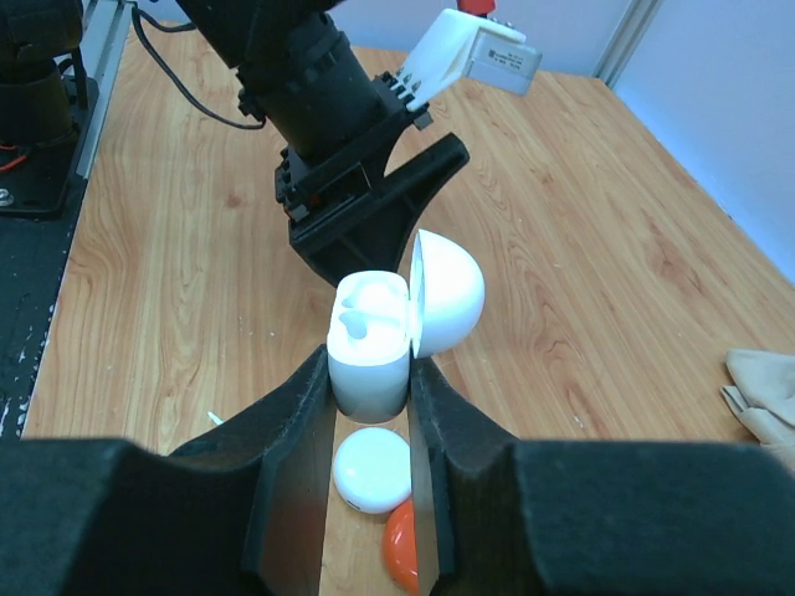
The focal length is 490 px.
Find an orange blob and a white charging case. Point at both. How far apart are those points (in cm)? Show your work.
Orange blob: at (399, 545), depth: about 25.2 cm
White charging case: at (388, 322), depth: about 12.3 cm
Gap across the image: about 12.5 cm
Depth gap = 25.2 - 12.3 = 12.9 cm
Straight-line distance = sqrt(gap across the image^2 + depth gap^2) = sqrt(12.5^2 + 12.9^2) = 18.0 cm
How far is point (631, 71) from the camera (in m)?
0.783
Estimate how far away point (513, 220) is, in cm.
49.5
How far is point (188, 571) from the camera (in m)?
0.043
